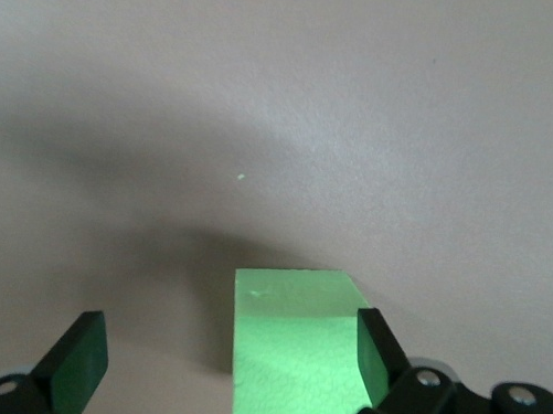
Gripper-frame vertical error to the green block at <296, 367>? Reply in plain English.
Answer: The gripper's vertical error to the green block at <296, 367>, expressed in its own frame, is 1.1 inches down.
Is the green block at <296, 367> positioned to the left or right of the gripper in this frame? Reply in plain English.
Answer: The green block at <296, 367> lies to the gripper's right.
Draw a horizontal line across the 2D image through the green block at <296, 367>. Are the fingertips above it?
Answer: Yes.
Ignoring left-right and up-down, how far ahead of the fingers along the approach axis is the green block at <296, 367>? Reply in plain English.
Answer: Projected onto the approach axis, the distance from the fingertips to the green block at <296, 367> comes to 0.3 inches.
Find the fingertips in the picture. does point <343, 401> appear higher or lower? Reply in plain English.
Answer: In the picture, point <343, 401> appears lower than the fingertips.
